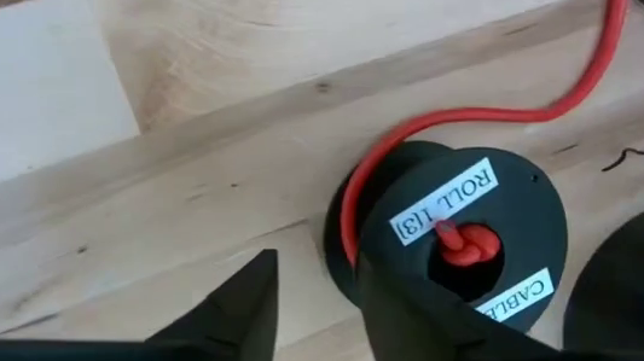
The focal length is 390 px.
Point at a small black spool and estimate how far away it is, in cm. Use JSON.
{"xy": [517, 209], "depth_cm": 11.7}
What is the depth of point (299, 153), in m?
0.132
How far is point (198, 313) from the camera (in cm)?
6.8
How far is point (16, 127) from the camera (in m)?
0.112
